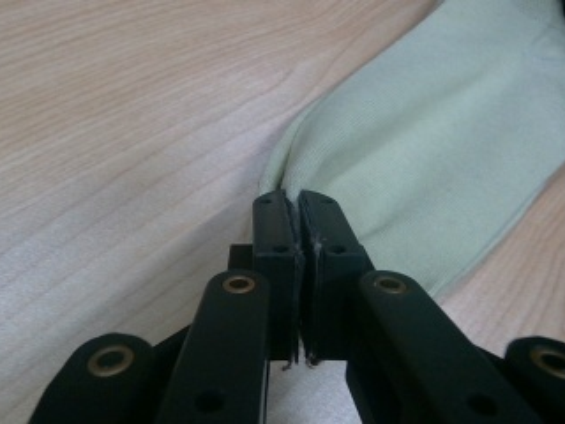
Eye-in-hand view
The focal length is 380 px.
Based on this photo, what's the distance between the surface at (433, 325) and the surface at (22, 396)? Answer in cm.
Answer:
9.4
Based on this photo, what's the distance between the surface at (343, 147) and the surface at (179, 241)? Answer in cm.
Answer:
5.6
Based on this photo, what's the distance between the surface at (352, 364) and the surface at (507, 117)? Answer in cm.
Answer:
11.7
